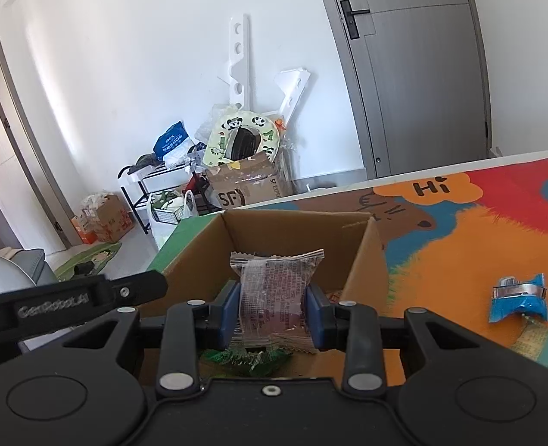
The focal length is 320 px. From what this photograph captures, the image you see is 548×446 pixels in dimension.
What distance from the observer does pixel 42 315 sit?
99 millimetres

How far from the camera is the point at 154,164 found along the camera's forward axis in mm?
2022

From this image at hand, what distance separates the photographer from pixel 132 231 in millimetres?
2363

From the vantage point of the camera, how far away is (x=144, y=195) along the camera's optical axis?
7.485 feet

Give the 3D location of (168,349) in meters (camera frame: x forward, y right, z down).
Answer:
(0.069, -0.025, 0.030)

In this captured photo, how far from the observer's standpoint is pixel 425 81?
1565 millimetres

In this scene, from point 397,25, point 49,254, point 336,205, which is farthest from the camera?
point 49,254

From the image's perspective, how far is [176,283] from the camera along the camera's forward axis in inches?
10.56

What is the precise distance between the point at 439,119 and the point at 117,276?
7.297ft

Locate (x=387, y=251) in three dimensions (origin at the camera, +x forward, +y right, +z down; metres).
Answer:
(0.354, 0.131, 0.033)

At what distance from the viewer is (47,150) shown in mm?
2140

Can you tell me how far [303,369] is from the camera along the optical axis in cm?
25.0

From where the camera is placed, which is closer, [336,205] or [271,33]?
[336,205]

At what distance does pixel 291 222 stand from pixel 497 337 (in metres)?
0.213

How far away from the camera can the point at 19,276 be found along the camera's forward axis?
615 millimetres

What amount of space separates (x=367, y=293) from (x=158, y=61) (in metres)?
2.025

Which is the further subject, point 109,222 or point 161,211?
point 109,222

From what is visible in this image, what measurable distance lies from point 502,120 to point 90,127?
278.6 cm

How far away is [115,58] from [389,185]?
2070mm

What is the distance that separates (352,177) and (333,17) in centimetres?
98.3

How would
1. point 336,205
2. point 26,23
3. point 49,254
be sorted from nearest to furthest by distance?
point 336,205, point 26,23, point 49,254

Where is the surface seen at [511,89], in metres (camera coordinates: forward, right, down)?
(1.194, 1.206, -0.659)

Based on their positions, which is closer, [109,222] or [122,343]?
[122,343]
